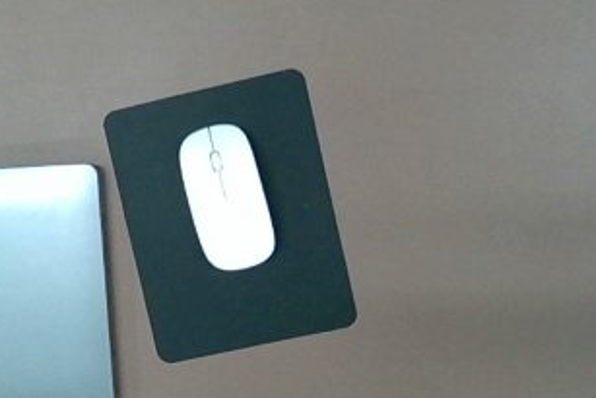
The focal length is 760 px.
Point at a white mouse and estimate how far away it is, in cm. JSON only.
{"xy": [224, 187], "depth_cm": 58.2}
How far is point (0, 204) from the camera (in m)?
0.609
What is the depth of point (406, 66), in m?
0.586
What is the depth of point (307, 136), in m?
0.595
